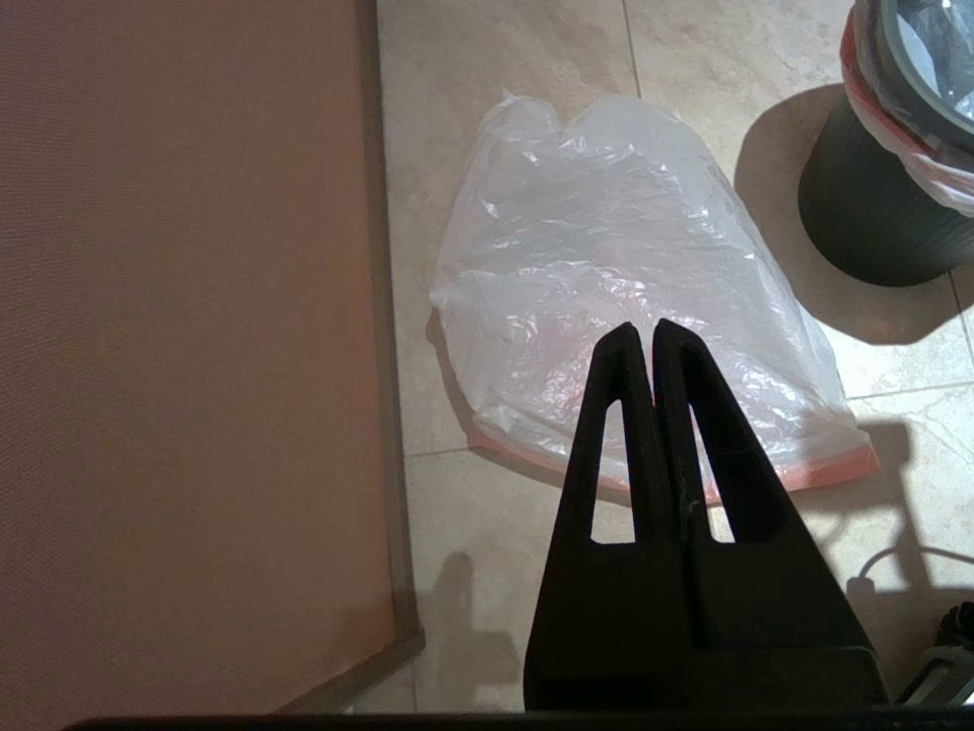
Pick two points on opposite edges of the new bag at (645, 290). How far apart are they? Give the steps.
Actual size ≈ 31.6 cm
Edge pixels: (430, 285), (792, 294)
Size in the image = √((792 - 430)² + (294 - 285)²) = 362 px
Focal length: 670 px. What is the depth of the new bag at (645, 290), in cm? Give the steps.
Distance from the camera = focal length × actual size / size in the image = 670 × 31.6 / 362 = 58.5 cm
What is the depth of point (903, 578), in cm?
64.7
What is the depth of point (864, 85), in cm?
48.7
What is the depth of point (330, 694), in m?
0.460
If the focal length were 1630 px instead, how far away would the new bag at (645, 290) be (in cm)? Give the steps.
Distance from the camera = focal length × actual size / size in the image = 1630 × 31.6 / 362 = 142.3 cm
